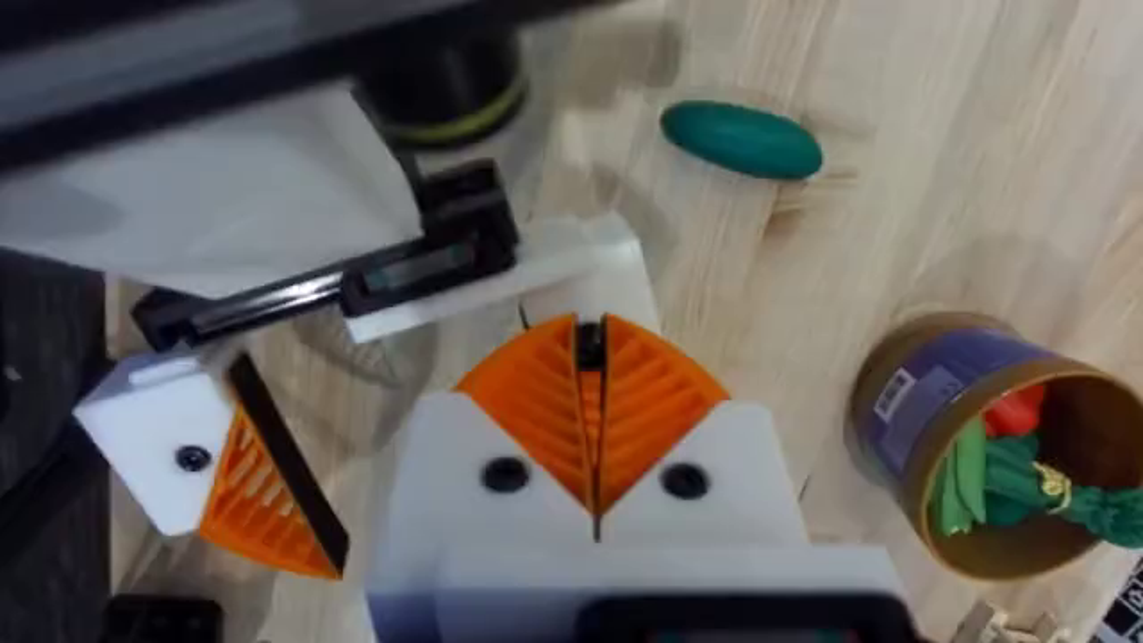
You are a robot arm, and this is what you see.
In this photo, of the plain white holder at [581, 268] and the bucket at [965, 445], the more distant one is the bucket.
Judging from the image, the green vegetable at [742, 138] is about 3.6 inches long.
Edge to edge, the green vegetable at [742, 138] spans 1.3 inches.
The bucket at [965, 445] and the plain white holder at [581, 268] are 11.2 inches apart.
